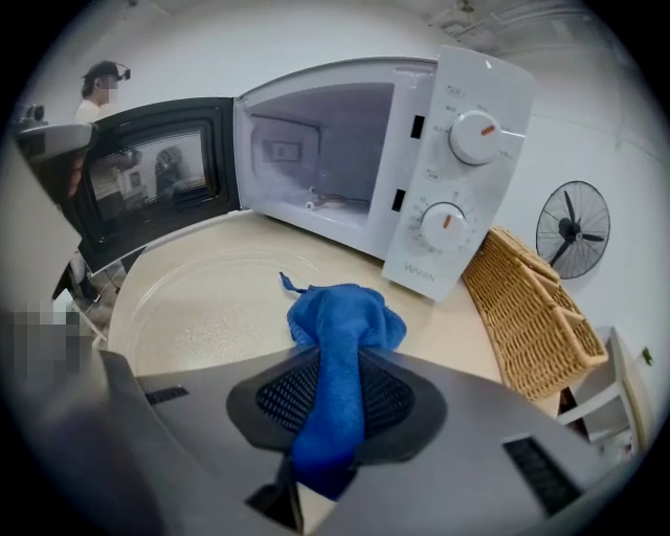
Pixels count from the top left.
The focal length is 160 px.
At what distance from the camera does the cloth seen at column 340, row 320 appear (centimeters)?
10.4 centimetres.

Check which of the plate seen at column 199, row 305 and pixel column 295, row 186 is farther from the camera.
Pixel column 295, row 186.

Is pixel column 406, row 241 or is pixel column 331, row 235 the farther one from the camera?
Pixel column 331, row 235.

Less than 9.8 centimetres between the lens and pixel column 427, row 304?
No.

